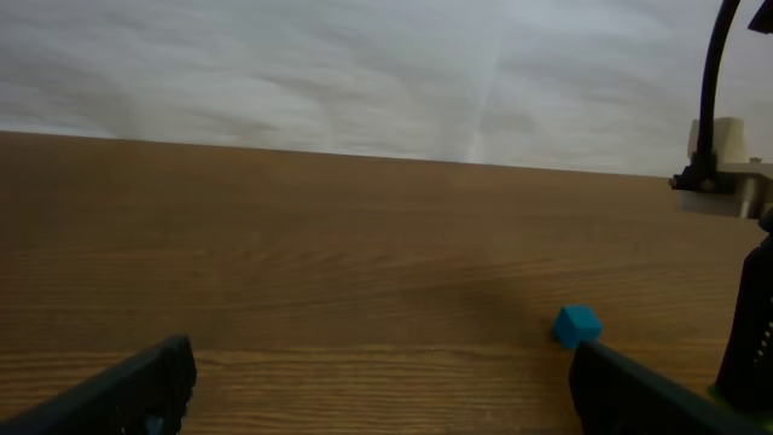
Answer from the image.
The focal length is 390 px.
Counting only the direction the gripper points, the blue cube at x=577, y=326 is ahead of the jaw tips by 197 mm.
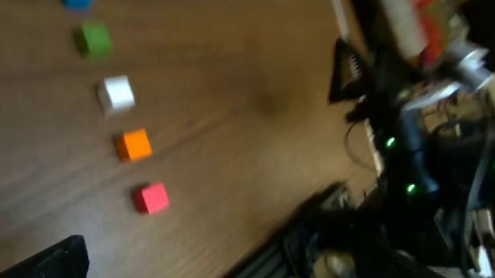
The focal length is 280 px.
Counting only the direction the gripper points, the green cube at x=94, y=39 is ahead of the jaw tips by 248 mm.
